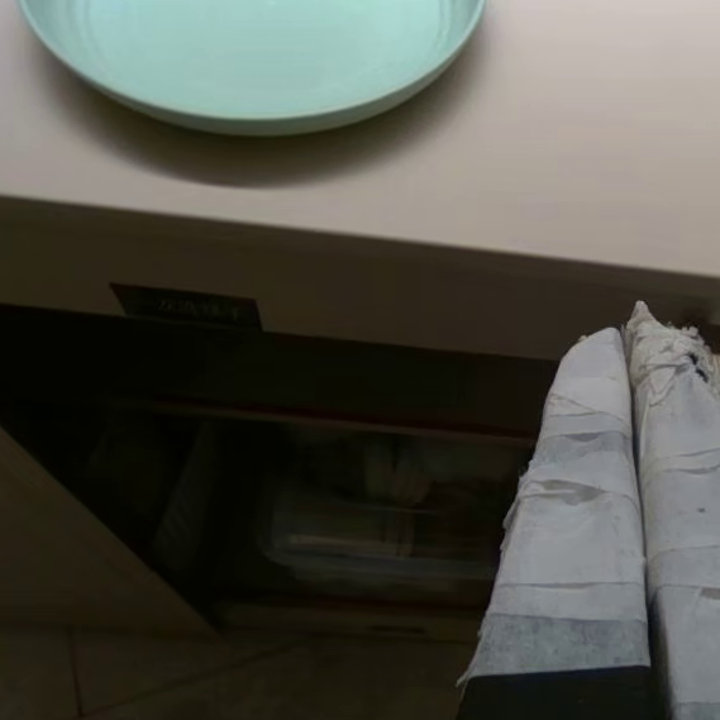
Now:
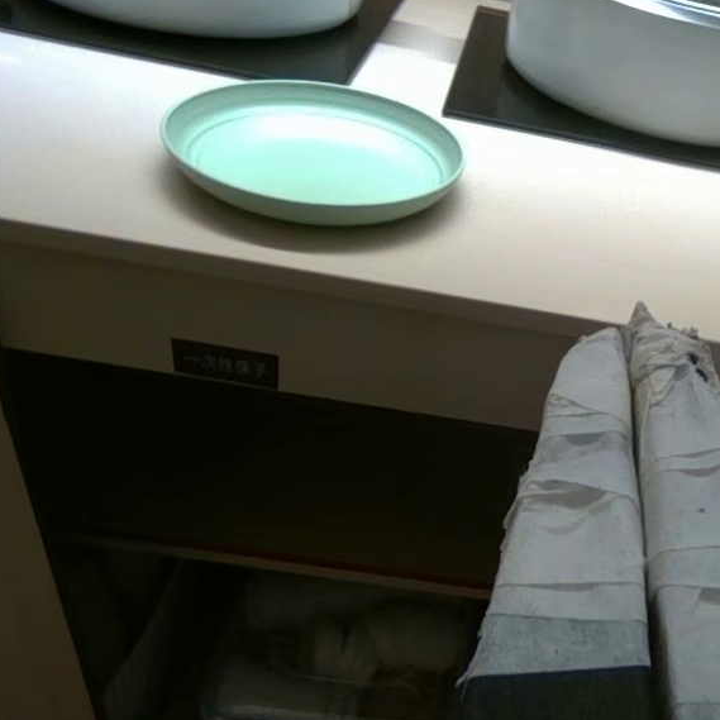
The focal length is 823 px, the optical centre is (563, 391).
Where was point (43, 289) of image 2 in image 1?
out of view
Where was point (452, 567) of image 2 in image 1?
[503, 414]
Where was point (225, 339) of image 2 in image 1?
[178, 286]
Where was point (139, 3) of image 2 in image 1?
out of view
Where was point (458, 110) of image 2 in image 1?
out of view
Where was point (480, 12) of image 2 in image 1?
out of view
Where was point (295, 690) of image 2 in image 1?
[352, 512]
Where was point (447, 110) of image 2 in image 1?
out of view
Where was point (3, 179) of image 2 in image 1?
out of view
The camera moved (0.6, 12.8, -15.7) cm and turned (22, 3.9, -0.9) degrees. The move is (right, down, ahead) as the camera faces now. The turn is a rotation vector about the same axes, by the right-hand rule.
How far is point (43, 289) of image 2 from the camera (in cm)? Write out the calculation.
In image 1: out of view, so can't triangulate
Depth by eye ≈ 50.0 cm
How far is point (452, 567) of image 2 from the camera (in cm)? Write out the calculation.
In image 1: (503, 414)
Lens distortion: small
With the camera's turn undone = (503, 414) rotated by (-22, -3.9, 0.9) degrees = (434, 751)
Disparity in y = 751 − 567 = 184 px
Pixels from centre = 751 − 391 = 360 px
Depth = (focal length × move down − pixels from centre × move ahead) / disparity = (823 × 12.8 − 360 × (-15.7)) / 184 = (10534.4 − (-5652)) / 184 = 16186.4 / 184 = 88.0 cm
